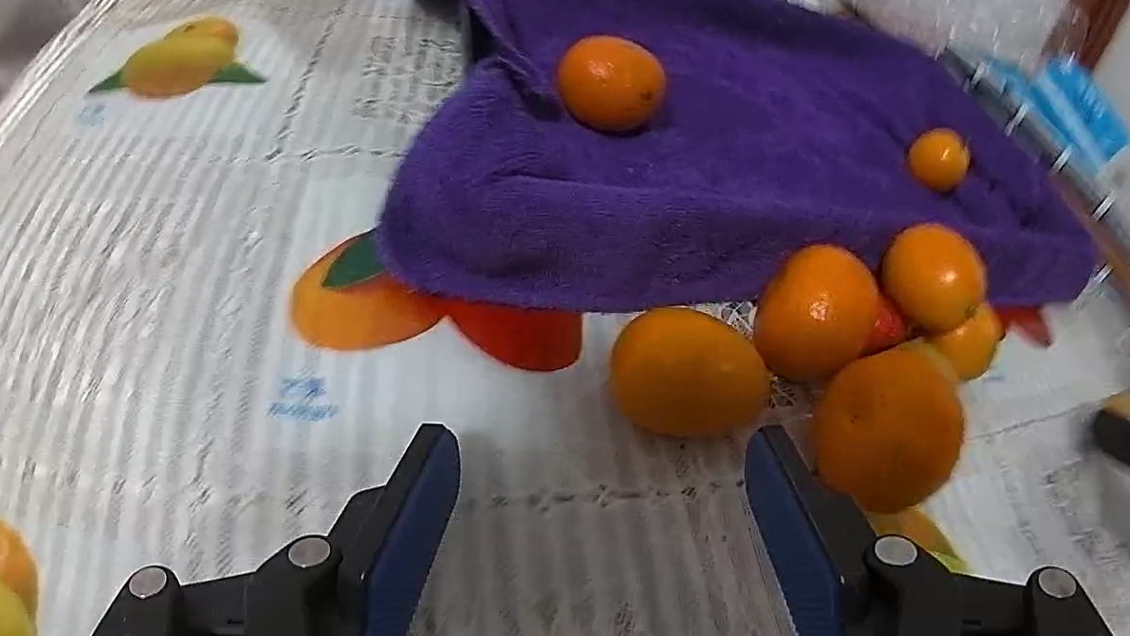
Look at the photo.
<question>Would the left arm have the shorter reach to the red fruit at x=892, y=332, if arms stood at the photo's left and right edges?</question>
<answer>no</answer>
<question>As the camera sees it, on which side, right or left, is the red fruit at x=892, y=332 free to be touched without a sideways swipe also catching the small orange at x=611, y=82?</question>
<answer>right</answer>
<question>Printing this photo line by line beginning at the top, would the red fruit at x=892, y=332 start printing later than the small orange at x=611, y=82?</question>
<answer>yes</answer>
